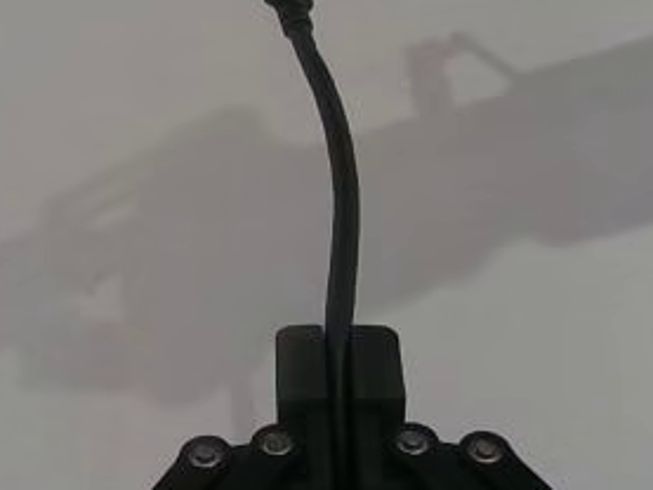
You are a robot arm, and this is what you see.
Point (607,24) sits 12.3 inches from the camera.
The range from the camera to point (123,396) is 10.9 inches.
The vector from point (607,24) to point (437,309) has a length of 4.8 inches.
